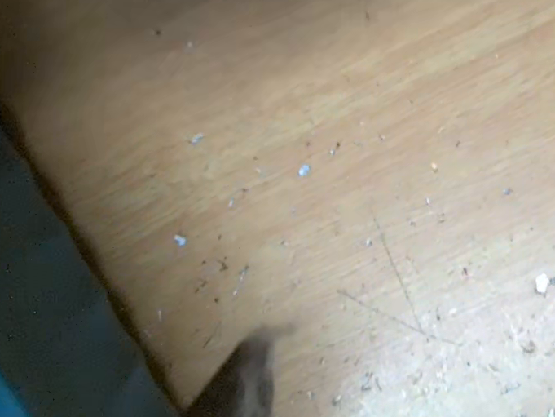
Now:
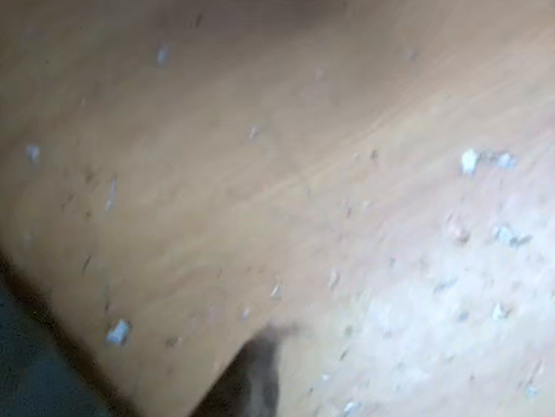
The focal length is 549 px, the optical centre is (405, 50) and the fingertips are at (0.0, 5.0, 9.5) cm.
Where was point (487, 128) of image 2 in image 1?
out of view
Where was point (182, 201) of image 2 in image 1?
[298, 296]
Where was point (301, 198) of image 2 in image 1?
[400, 302]
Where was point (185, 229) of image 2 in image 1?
[297, 320]
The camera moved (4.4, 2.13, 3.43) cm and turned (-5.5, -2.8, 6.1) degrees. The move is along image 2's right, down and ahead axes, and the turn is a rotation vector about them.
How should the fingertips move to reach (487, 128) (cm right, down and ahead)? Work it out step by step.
Same point in image 1: out of view, so can't triangulate
Estimated depth: about 15.5 cm
Right of the camera = (x - centre x) * depth / focal length = (487 - 405) * 15.5 / 549 = 2.3 cm
Down from the camera = (y - centre y) * depth / focal length = (128 - 50) * 15.5 / 549 = 2.2 cm
From the fingertips = (right, down, depth) - fingertips = (2.3, 2.2, 15.5) - (0.0, 5.0, 9.5) = (2.3, -2.8, 6.0) cm
Would closing now pinch that exact spot? no
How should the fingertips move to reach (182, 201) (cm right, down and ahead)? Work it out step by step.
Same point in image 1: (298, 296)
Lens distortion: small
Corrected for the turn = (298, 296) rotated by (5.5, 2.8, -6.1) degrees = (352, 242)
Parallax in x = 352 - 182 = 170 px
Pixels from centre = 352 - 405 = -53 px
Depth = (focal length * move right - pixels from centre * move ahead) / parallax = (549 * 4.4 - (-53) * 3.43) / 170 = (2415.6 - (-181.79)) / 170 = 2597.39 / 170 = 15.3 cm
Right of the camera: about -6.3 cm
Down from the camera: about 4.0 cm
From the fingertips = (right, down, depth) - fingertips = (-6.3, 4.0, 15.3) - (0.0, 5.0, 9.5) = (-6.3, -1.0, 5.8) cm
Would closing now pinch that exact spot? no
